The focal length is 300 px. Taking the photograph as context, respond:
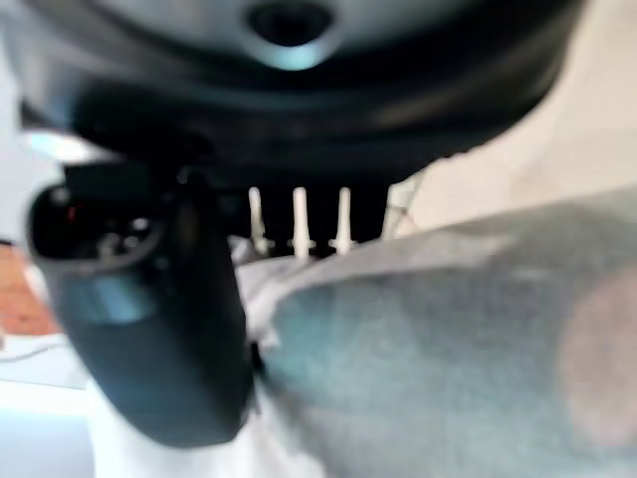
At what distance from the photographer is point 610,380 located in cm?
8.5

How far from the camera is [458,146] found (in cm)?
6.6

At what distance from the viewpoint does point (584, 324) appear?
0.094 metres

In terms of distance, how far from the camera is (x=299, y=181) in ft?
0.256

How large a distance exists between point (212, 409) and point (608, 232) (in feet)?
0.456

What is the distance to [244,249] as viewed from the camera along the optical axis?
0.474 feet

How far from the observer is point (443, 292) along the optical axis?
10.8cm

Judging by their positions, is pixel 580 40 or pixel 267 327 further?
pixel 580 40

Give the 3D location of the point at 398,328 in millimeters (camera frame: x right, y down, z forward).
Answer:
(30, 29, 111)

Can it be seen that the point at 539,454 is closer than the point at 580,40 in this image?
Yes

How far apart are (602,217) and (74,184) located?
15.0cm

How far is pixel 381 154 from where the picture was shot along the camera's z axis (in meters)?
0.065

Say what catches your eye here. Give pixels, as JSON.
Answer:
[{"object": "cushion", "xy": [448, 358]}]

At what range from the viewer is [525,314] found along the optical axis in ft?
0.328

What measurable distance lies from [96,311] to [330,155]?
60 millimetres

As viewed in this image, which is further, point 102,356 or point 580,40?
point 580,40

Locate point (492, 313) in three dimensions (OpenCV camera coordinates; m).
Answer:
(0.060, 0.022, 0.103)

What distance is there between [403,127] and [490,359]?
0.085m
